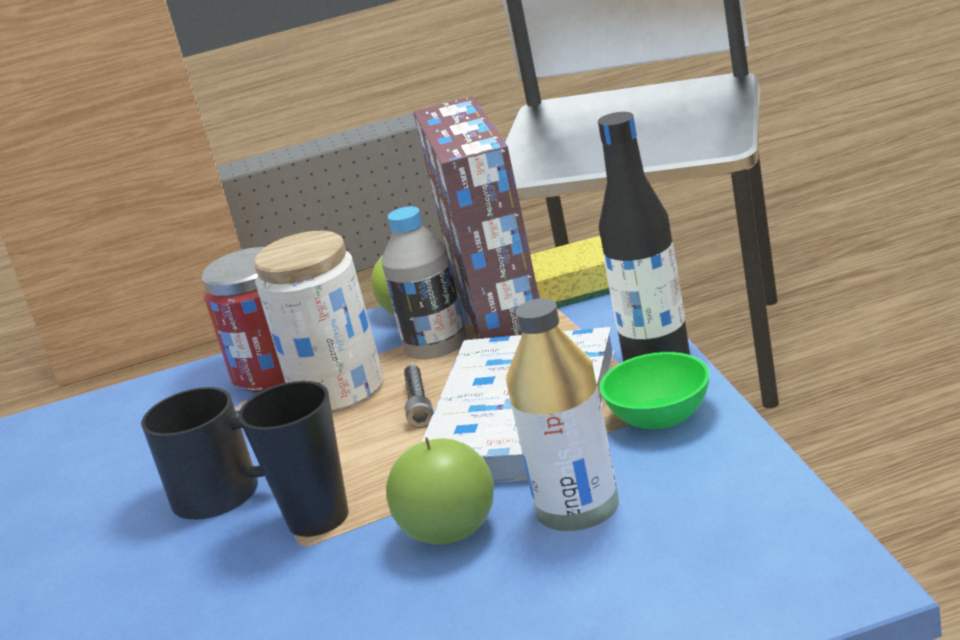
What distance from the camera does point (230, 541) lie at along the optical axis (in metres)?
1.15

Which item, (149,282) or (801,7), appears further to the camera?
(801,7)

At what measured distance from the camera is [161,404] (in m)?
1.21

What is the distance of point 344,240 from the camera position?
10.684 ft

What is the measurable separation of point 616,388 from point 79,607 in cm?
46.7

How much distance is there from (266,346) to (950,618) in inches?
40.53

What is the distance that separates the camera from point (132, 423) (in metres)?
1.38

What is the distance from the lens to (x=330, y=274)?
1259mm

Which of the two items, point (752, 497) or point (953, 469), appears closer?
point (752, 497)

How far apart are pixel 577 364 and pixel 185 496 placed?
1.214ft

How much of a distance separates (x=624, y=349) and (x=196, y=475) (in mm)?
382

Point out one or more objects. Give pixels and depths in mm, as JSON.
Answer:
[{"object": "bottle", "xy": [421, 288], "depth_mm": 1334}]

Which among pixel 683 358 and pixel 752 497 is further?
pixel 683 358

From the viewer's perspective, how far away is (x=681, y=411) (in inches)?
44.90

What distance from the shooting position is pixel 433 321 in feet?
4.43

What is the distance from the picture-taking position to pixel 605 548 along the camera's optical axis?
3.415ft

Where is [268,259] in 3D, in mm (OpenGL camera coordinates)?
(-189, 54, -1275)

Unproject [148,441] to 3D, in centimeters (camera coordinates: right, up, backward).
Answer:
(-27.3, -10.0, -117.6)
